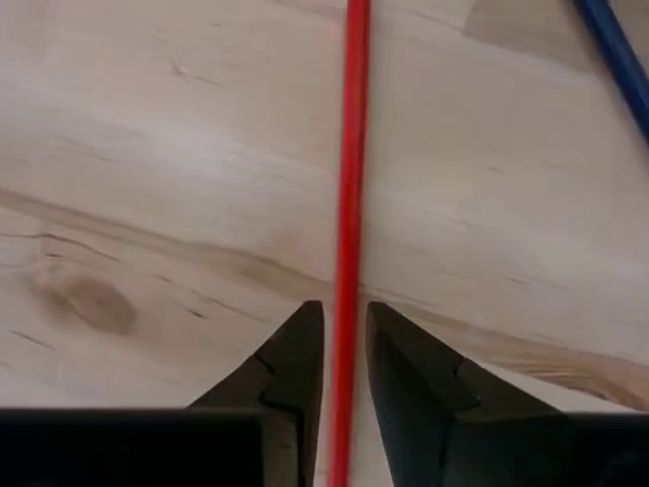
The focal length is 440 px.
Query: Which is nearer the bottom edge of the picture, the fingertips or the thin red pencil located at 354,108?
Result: The fingertips.
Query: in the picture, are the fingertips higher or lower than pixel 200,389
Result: Higher.
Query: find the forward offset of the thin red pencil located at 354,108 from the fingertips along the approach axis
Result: Approx. 43 millimetres.
